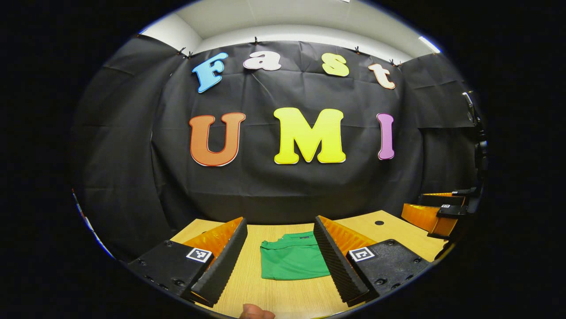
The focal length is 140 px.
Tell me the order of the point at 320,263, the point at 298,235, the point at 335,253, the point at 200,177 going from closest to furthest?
the point at 335,253 < the point at 320,263 < the point at 298,235 < the point at 200,177

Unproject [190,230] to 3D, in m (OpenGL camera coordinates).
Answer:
(-0.404, -0.343, -0.458)

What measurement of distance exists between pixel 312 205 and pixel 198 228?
1.812 ft

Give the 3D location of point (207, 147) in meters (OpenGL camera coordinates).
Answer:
(-0.355, 0.078, -0.608)

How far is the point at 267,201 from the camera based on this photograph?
616 mm

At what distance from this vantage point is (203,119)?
24.19 inches

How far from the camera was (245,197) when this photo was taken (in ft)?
2.00

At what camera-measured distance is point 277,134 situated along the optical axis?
63.3 centimetres

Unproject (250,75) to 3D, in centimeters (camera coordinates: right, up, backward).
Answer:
(-17.8, 55.9, -65.7)

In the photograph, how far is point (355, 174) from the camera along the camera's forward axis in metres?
0.62

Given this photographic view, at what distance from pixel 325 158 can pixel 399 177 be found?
455 millimetres

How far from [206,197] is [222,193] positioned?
3.61 inches

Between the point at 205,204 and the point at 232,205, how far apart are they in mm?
142

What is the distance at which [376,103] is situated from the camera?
1.938 feet

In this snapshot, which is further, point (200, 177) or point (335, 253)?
point (200, 177)

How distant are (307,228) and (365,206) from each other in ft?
1.14

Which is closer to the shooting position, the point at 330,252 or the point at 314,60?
the point at 330,252

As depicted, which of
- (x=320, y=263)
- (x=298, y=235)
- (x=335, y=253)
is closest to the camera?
(x=335, y=253)

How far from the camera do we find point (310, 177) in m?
0.61

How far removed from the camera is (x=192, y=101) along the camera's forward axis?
0.61 m

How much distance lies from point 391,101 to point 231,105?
90.5 centimetres

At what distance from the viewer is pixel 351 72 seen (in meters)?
0.63

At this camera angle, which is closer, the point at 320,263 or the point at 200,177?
the point at 320,263
